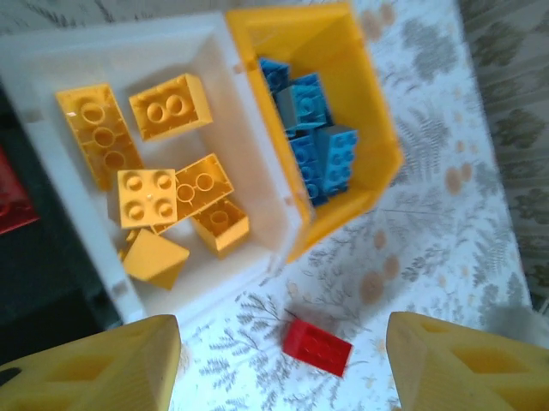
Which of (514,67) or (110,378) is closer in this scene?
(110,378)

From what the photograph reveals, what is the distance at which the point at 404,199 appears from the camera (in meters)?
0.410

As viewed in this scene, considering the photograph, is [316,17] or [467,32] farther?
[467,32]

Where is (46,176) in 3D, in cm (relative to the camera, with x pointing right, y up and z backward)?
(-10.3, 1.3, -14.8)

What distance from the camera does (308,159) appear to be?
302 mm

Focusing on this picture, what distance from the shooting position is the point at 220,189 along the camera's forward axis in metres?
0.249

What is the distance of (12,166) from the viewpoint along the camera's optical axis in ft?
0.468

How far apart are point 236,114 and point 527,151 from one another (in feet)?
1.827

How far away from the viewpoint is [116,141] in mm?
216

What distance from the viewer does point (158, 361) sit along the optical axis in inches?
3.10

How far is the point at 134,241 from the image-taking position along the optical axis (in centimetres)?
22.3

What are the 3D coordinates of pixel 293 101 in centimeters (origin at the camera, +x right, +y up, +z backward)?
(1.3, 8.2, -26.1)

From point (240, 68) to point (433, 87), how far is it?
1.169ft

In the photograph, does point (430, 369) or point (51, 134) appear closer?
point (430, 369)

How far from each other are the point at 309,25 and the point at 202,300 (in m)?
0.216

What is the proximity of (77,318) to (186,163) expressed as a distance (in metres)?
0.129

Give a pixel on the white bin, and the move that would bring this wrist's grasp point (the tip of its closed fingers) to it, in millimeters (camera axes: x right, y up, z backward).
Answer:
[244, 120], offset (-22, 88, -114)

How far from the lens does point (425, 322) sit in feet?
0.269
